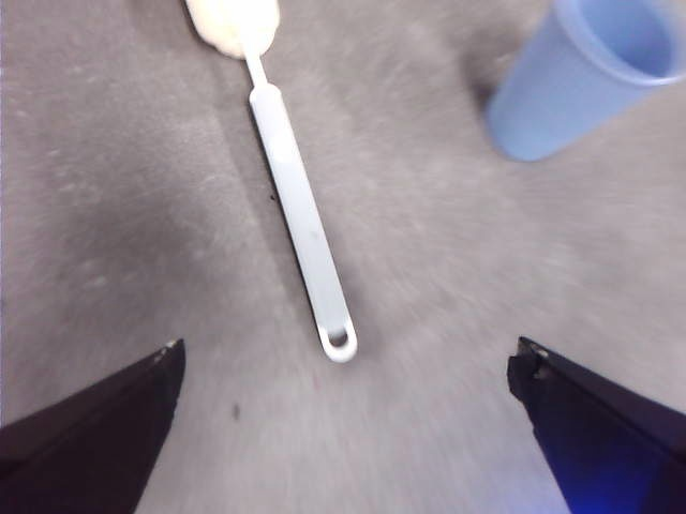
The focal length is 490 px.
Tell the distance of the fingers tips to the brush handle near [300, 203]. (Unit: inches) 6.3 in in a straight line.
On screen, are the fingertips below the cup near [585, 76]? Yes.
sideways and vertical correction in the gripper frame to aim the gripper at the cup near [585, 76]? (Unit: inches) Move the gripper 5.1 in to the right and 2.8 in up.
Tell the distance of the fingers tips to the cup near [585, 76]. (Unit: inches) 9.0 in in a straight line.
